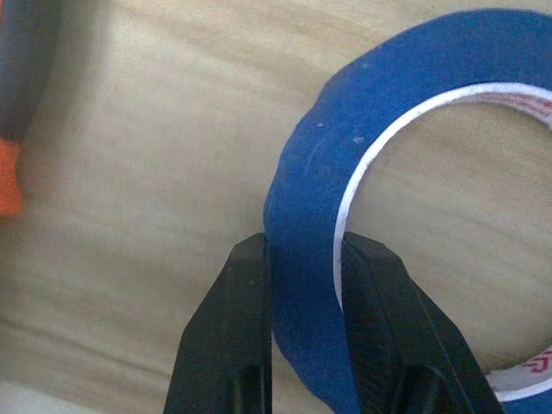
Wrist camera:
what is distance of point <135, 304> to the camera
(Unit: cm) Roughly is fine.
11 centimetres
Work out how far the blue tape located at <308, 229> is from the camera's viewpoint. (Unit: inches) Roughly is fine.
4 inches
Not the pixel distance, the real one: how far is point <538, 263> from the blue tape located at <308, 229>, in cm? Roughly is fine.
7 centimetres
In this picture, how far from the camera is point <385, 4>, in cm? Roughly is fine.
11 centimetres
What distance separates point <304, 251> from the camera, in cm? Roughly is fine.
9 centimetres
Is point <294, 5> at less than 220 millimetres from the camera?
yes
